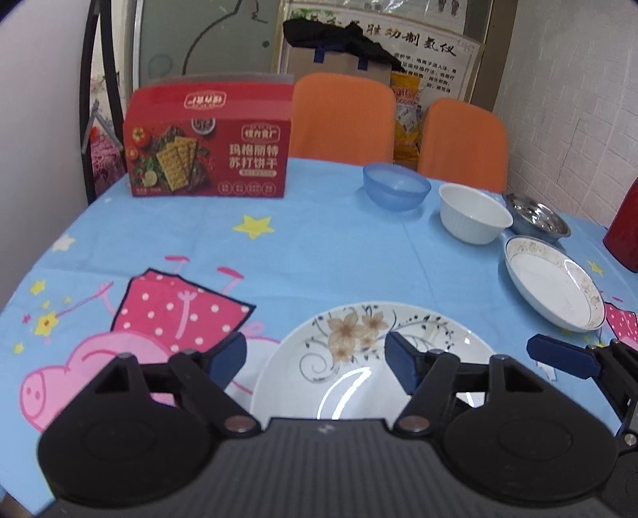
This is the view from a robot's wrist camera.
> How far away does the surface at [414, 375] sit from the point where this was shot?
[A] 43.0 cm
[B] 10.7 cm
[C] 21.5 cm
B
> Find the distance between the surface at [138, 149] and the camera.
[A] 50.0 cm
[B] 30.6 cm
B
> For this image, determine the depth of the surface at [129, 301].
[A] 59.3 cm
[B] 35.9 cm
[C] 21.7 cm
C
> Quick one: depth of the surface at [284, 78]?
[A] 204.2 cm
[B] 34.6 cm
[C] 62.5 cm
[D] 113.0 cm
B
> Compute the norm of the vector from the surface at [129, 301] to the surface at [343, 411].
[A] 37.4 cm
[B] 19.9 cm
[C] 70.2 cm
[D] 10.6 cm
B
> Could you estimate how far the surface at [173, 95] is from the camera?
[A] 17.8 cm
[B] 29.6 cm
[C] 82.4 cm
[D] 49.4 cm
B
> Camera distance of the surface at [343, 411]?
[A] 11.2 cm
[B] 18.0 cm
B
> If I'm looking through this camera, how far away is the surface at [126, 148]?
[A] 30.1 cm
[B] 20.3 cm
A
